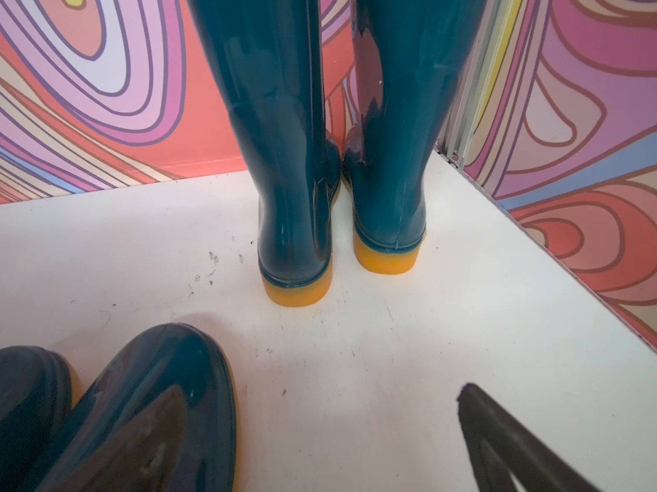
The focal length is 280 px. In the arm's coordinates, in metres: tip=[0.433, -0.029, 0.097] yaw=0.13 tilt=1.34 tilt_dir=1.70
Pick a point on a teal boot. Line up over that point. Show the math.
Teal boot: at (3, 405)
Going straight down, the gripper lands at: (328, 474)
Gap right in the picture ~ -0.166 m
Gap up in the picture ~ 0.019 m
Picture right, in the arm's axes = (cos(yaw), sin(yaw)) = (cos(0.13), sin(0.13)) = (0.992, 0.130)
Picture up, in the arm's axes = (-sin(yaw), cos(yaw)) = (-0.130, 0.992)
Move = gap right * picture right + gap up * picture up = -0.166 * (0.992, 0.130) + 0.019 * (-0.130, 0.992) = (-0.167, -0.003) m
Goal = tip + move = (0.433, -0.029) + (-0.167, -0.003) = (0.266, -0.032) m
Length of the move = sqrt((-0.167)**2 + (-0.003)**2) = 0.167 m
Lined up before the move (within 0.02 m)? 0.167 >= 0.02, so no
